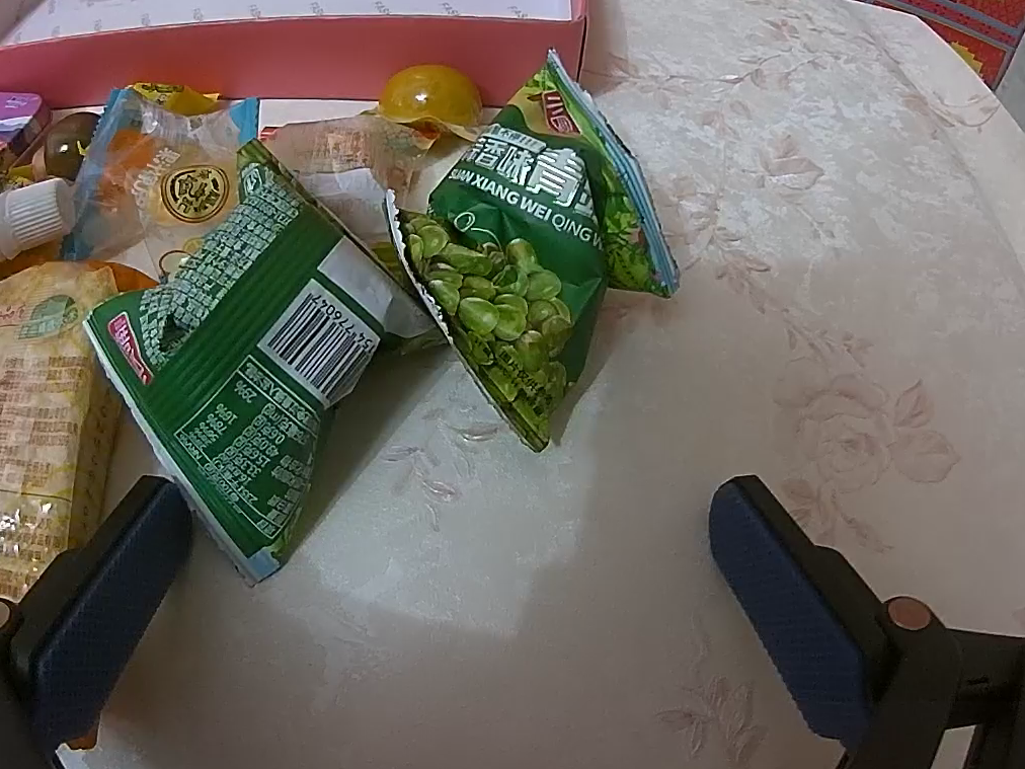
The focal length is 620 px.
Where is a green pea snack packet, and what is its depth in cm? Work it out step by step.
Location: (515, 251)
Opposite edges: (454, 347), (634, 161)
Size in pixels = √((634 − 454)² + (347 − 161)²) = 259 px
Real size ≈ 5.2 cm
Distance from the camera = focal length × real size / size in pixels = 620 × 5.2 / 259 = 12.4 cm
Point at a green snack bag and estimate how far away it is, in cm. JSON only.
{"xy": [234, 361], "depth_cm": 9.7}
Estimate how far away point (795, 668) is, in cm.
7.0
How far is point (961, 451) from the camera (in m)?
0.12
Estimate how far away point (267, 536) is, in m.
0.10
